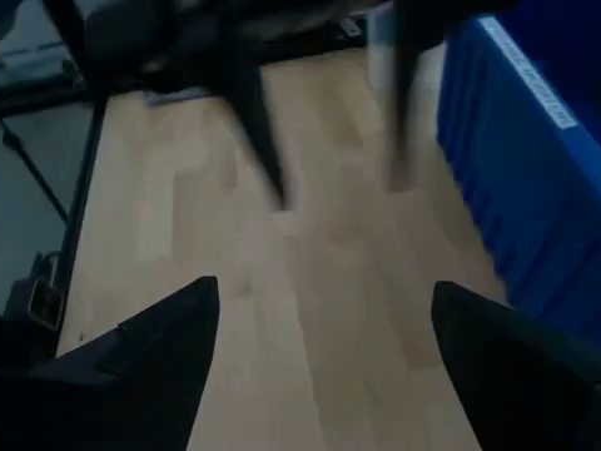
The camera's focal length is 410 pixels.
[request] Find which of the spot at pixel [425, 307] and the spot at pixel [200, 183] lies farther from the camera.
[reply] spot at pixel [200, 183]
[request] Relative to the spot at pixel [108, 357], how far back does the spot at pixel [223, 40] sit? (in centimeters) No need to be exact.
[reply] 11
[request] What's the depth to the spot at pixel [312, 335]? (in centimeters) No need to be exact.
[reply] 39
